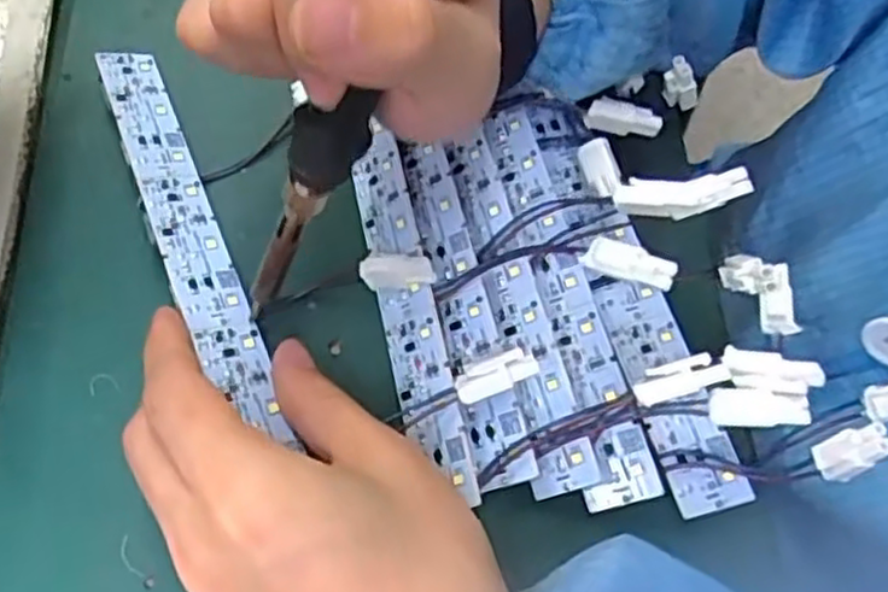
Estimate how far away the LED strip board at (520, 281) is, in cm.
29.4
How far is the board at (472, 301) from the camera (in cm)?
29.2
